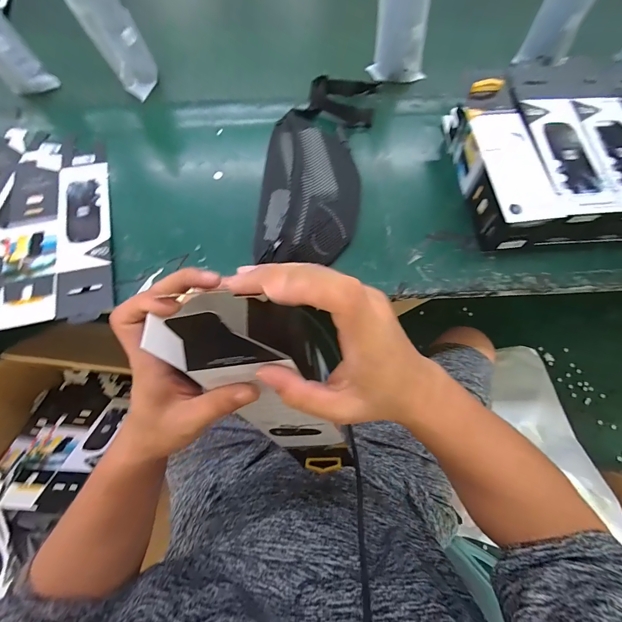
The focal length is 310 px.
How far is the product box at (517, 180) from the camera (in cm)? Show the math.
Edges: (469, 109), (520, 247)
Real span ≈ 22.1 cm
Span in pixels = √((520 − 469)² + (247 − 109)²) = 147 px
Depth = focal length × real span ÷ span in pixels = 310 × 22.1 ÷ 147 = 46.6 cm
